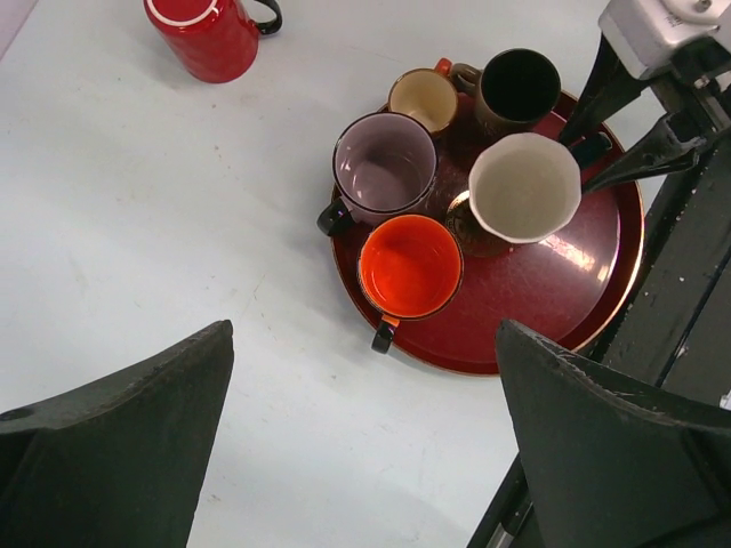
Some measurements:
which object is farther from the fingertips, the black handle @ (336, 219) or the purple mug @ (384, 156)? just the name please.
Answer: purple mug
Toward which side edge of the image should the dark red plate @ (564, 284) be moved to line up with the gripper?
Answer: left
which way does the dark red plate @ (564, 284) need to move to get to the orange mug @ (409, 262)? left or right?
Answer: left
